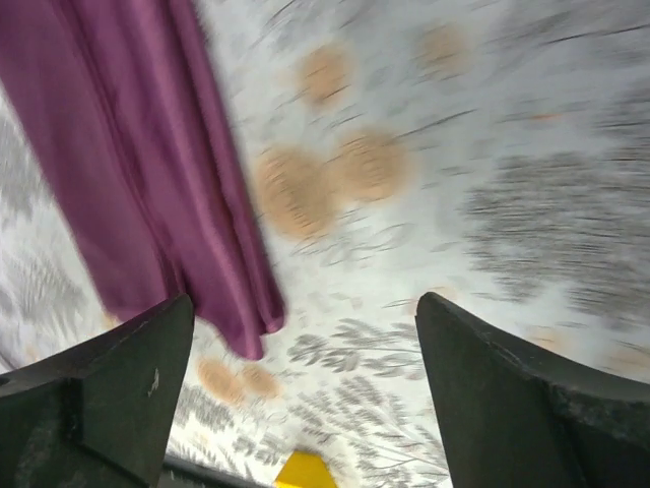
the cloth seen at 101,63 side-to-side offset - Left by 0.103m.
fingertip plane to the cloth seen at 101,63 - 0.131m.
